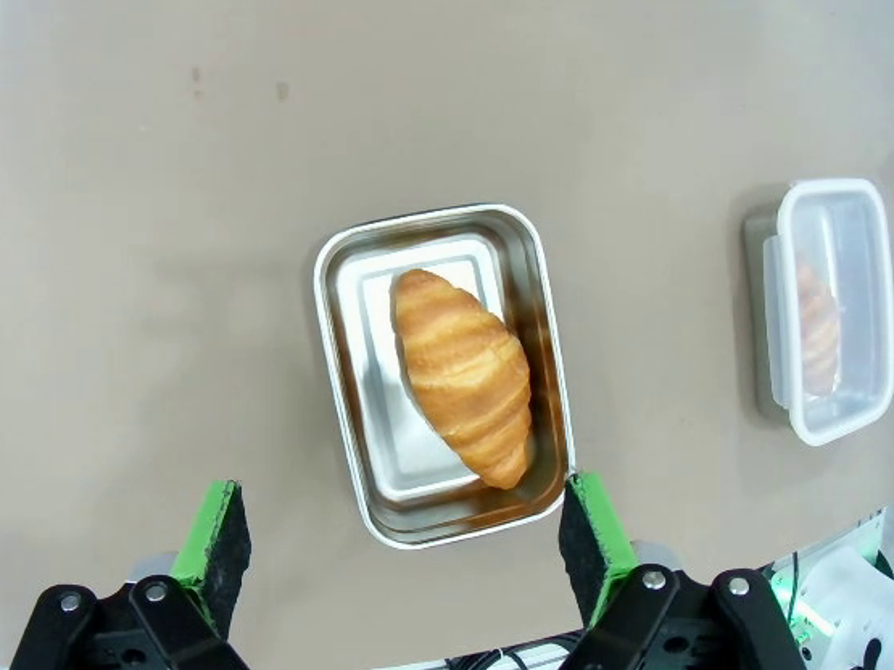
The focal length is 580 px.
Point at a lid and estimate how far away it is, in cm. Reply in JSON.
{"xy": [833, 358], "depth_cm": 36.1}
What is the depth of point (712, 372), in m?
0.388
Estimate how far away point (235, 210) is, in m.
0.352
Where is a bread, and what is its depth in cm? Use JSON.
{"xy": [466, 363], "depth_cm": 32.0}
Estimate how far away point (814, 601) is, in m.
0.541
